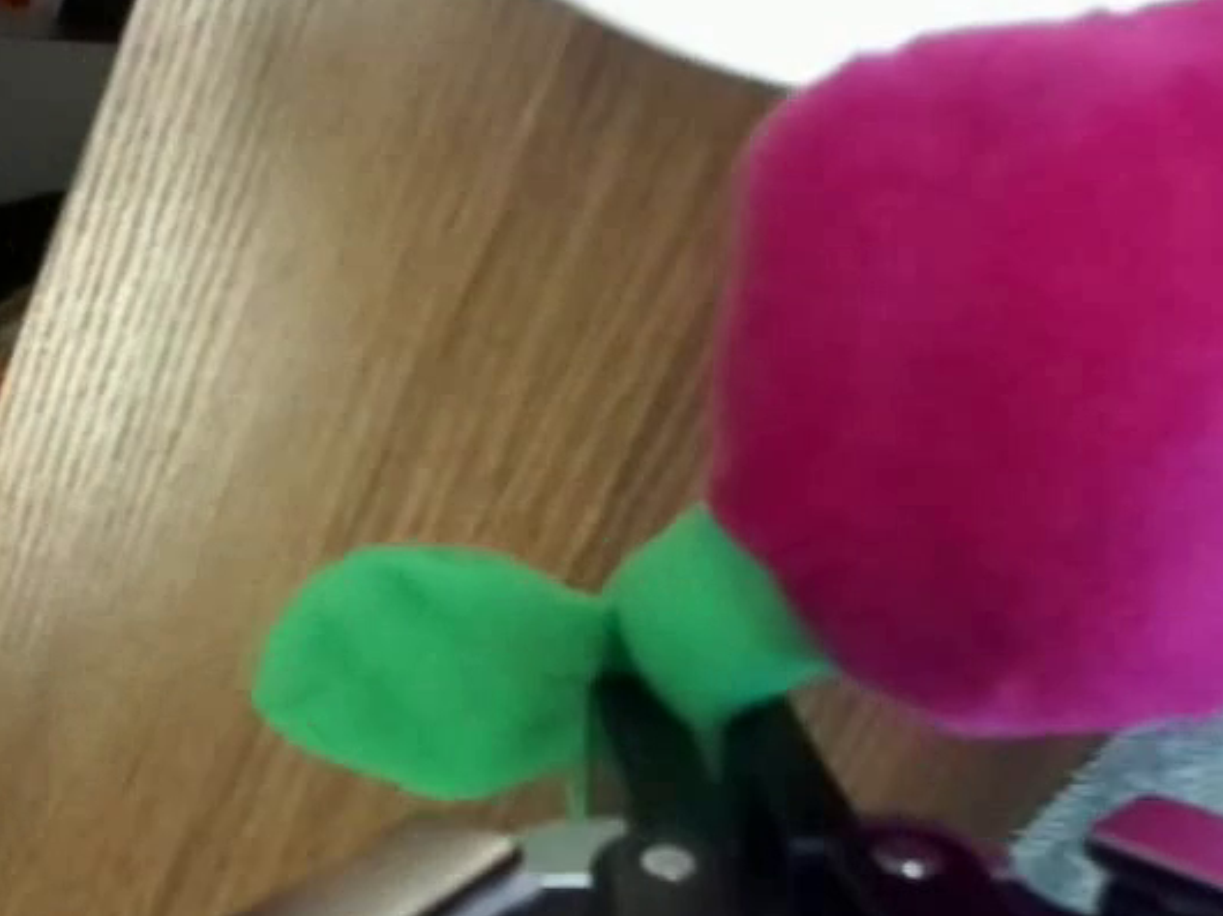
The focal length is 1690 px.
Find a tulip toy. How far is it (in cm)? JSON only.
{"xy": [1120, 319], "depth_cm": 12.0}
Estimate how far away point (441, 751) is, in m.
0.17
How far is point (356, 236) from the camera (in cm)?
28.6
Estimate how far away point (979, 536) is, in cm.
12.8
